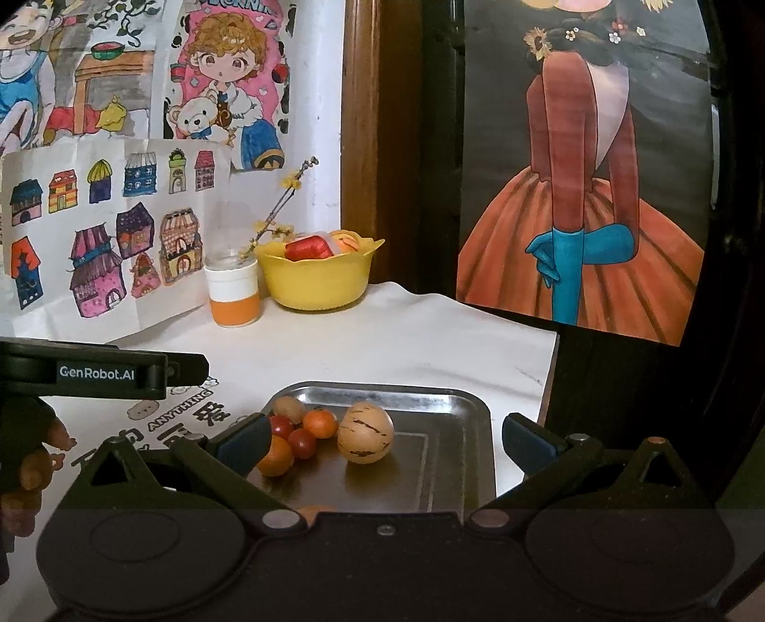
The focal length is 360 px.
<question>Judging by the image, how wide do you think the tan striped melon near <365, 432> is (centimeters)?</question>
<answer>4 cm</answer>
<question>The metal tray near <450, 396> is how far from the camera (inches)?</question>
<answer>13 in</answer>
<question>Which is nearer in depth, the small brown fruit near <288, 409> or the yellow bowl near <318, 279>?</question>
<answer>The small brown fruit</answer>
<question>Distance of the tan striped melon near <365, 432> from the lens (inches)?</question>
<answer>10 in</answer>
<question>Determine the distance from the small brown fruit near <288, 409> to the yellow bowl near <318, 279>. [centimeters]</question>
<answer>25 cm</answer>
